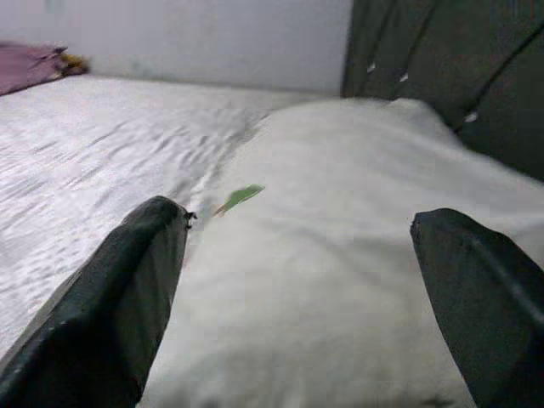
### Of the spot at pixel [489, 172] and the blurred pillow seen at [340, 256], which has the smaller depth?
The blurred pillow seen at [340, 256]

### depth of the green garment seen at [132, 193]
This photo doesn't show any green garment.

### Measured from the camera, is the spot at pixel [41, 234] farther than the spot at pixel [145, 123]? Reply YES or NO.
NO

